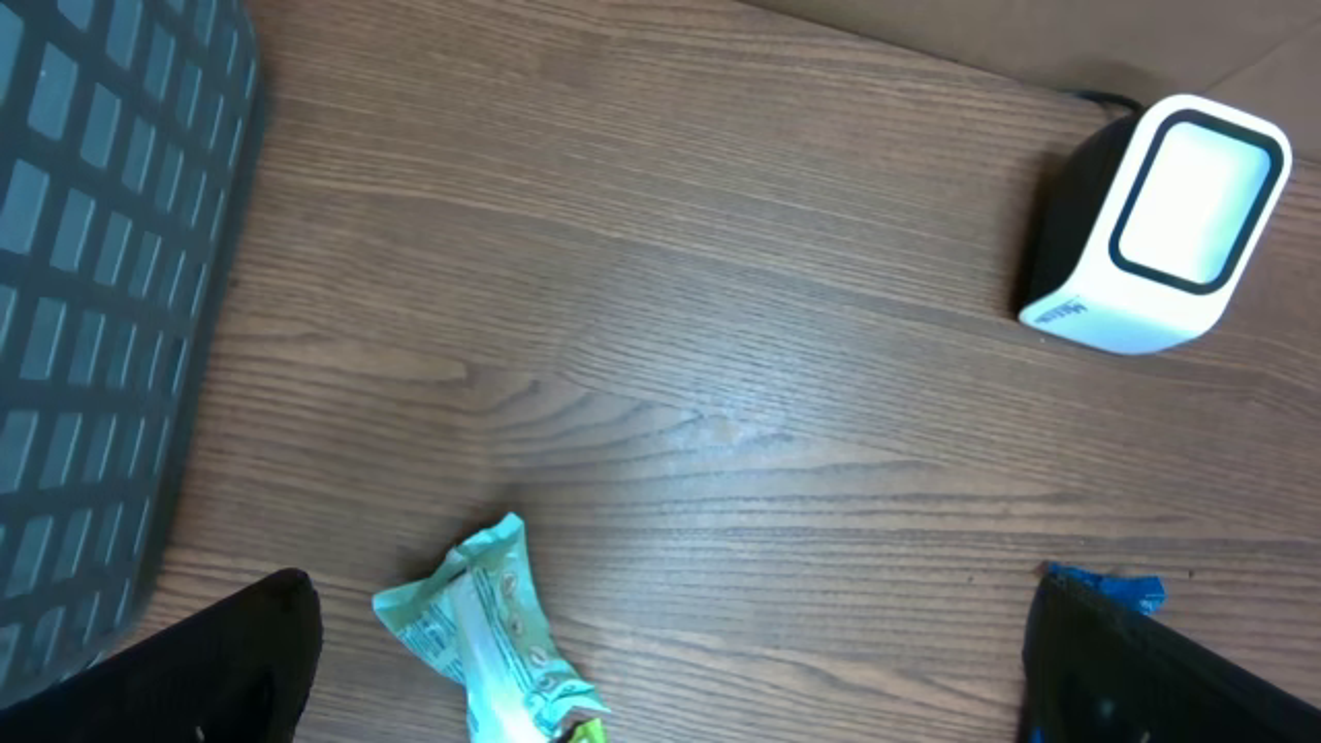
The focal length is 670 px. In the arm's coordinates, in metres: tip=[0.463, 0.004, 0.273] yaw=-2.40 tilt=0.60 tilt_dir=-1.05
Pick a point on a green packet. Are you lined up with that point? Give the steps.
Green packet: pixel (465, 618)
Spot straight below the gripper: (586, 498)
Offset right in the picture ≈ -0.056 m
Offset up in the picture ≈ -0.053 m
Picture right, in the arm's axes = (cos(yaw), sin(yaw)) = (cos(-2.40), sin(-2.40)) = (-0.737, -0.675)
Picture up, in the arm's axes = (-sin(yaw), cos(yaw)) = (0.675, -0.737)
Move = offset right * picture right + offset up * picture up = -0.056 * (-0.737, -0.675) + (-0.053) * (0.675, -0.737) = (0.005, 0.077) m
New position = tip + move = (0.463, 0.004) + (0.005, 0.077) = (0.468, 0.081) m
Distance to move = sqrt(0.005^2 + 0.077^2) = 0.077 m
Lined up (within 0.02 m)? 0.077 >= 0.02, so no
